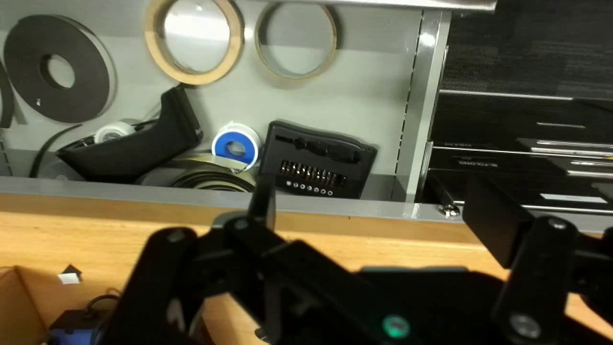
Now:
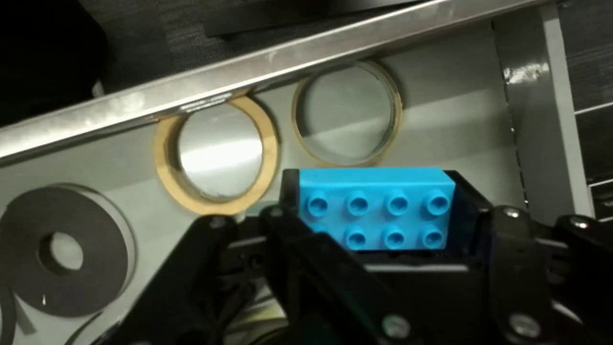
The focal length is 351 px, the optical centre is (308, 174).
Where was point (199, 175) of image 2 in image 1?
[176, 46]
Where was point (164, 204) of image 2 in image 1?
[145, 60]
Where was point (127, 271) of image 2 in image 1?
[107, 100]
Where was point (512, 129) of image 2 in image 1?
[409, 89]
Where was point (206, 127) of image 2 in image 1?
[190, 10]
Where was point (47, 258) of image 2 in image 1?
[45, 72]
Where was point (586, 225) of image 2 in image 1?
on the gripper
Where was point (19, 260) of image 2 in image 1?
[22, 66]
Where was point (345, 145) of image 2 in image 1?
[290, 61]
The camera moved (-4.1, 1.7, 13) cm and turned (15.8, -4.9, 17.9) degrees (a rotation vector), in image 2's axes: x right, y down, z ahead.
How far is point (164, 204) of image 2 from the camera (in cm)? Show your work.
Match in image 1: (145, 60)
Lens distortion: small
Corrected for the turn = (145, 60) rotated by (-15.8, 4.9, -17.9) degrees = (173, 208)
Shift in x = 173 − 164 = 9 px, too small to triangulate
Depth by eye ≈ 33.2 cm
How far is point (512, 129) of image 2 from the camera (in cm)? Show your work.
Match in image 1: (409, 89)
Lens distortion: small
Corrected for the turn = (409, 89) rotated by (-15.8, 4.9, -17.9) degrees = (421, 154)
Shift in x = 421 − 512 = -91 px
Pixels from centre = 421 − 308 = 113 px
Depth = (focal length × move right − pixels from centre × move ahead) ÷ shift = (351 × (-4.1) − 113 × 13) ÷ (-91) = (-1439.1 − 1469) ÷ (-91) = -2908.1 ÷ (-91) = 32.0 cm
